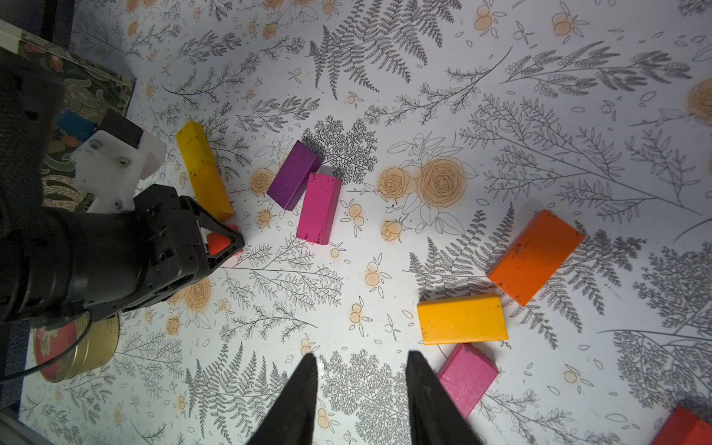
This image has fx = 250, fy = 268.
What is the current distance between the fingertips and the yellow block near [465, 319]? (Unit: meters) Approximately 0.121 meters.
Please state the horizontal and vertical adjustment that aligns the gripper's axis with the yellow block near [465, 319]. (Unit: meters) Move 0.078 meters to the right and 0.054 meters down.
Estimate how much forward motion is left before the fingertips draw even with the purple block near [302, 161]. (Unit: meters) Estimated 0.179 meters.
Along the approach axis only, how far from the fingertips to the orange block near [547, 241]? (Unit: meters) 0.089 meters in the pointing direction.
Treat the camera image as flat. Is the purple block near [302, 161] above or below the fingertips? In the camera image, the purple block near [302, 161] is above the fingertips.
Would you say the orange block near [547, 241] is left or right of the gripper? right
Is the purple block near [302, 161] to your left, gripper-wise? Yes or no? yes
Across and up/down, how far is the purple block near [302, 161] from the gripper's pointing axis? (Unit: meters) The sideways and vertical offset from the gripper's axis to the purple block near [302, 161] is 0.056 meters to the left and 0.031 meters up.
